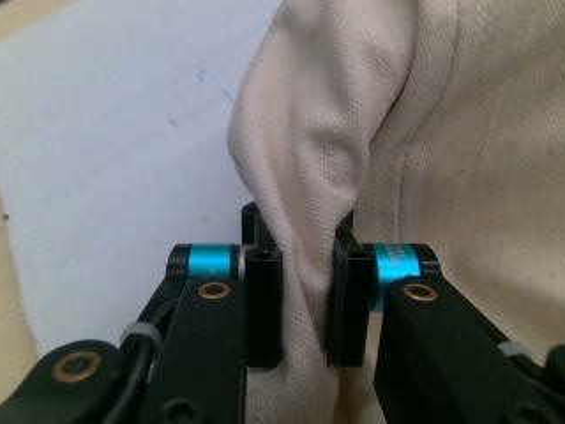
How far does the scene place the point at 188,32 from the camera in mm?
227

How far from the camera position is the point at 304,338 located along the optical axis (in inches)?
3.36

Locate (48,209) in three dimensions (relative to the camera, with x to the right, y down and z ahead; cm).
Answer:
(-11.8, -0.1, 18.5)

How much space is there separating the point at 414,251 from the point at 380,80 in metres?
0.039

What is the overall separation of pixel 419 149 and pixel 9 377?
20.2cm

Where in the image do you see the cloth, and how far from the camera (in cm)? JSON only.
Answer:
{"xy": [309, 265], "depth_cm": 9.0}

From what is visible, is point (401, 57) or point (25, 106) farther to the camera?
point (25, 106)

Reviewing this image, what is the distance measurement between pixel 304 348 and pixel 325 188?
3.7 cm

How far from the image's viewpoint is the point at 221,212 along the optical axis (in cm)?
17.7

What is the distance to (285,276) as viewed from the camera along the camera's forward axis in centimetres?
8.6

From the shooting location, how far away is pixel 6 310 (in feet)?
0.606

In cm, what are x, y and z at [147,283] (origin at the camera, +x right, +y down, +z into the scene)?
(-6.0, 3.2, 16.6)

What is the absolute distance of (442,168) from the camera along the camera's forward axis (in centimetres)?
11.9

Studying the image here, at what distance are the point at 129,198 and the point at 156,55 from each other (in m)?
0.094

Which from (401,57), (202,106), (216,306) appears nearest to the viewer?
(216,306)

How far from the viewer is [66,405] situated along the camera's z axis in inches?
1.86

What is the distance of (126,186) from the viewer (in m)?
0.187

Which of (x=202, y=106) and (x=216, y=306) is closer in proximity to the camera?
(x=216, y=306)
